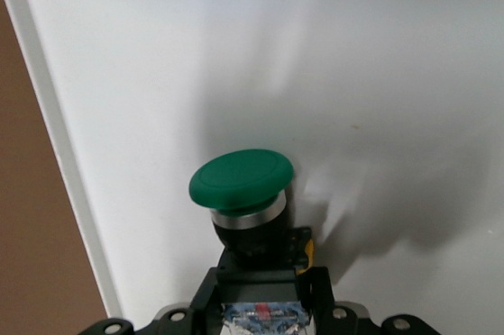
please estimate depth for the round green cap at 243,179
Roughly is fine. Say it as you would aloud. -> Thirteen centimetres.
How wide is the round green cap at 243,179 where the fingers would close on it? Roughly is fine. Say it as you would aloud. -> Four centimetres.
